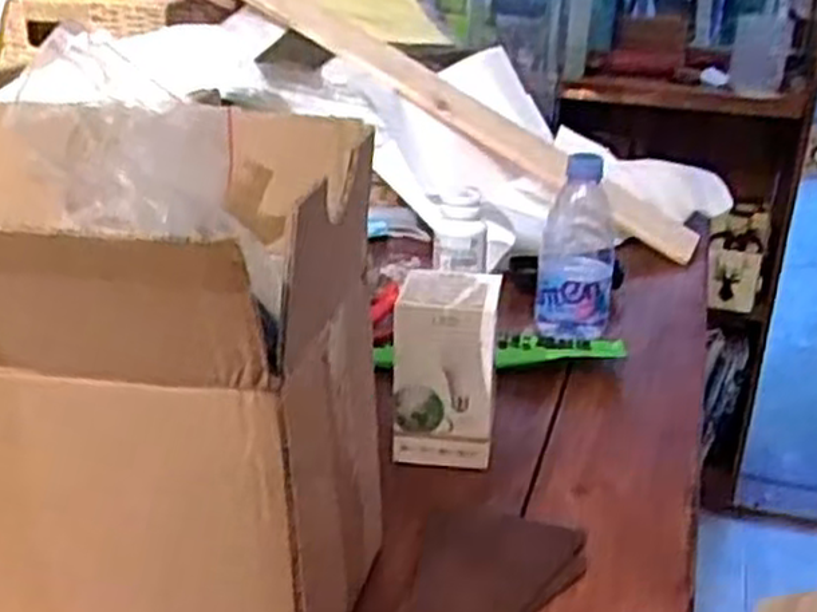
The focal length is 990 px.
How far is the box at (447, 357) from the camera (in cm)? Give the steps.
Edge pixels: (450, 271), (436, 466)
True size ~ 13.3 cm
Size in the image = sqrt((450 - 436)**2 + (466 - 271)**2) = 196 px
Distance from the camera = focal length * true size / size in the image = 990 * 13.3 / 196 = 67.2 cm
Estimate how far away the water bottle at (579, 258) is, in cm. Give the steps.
Edge pixels: (587, 153), (569, 340)
True size ~ 16.2 cm
Size in the image = sqrt((587 - 569)**2 + (340 - 153)**2) = 188 px
Distance from the camera = focal length * true size / size in the image = 990 * 16.2 / 188 = 85.3 cm
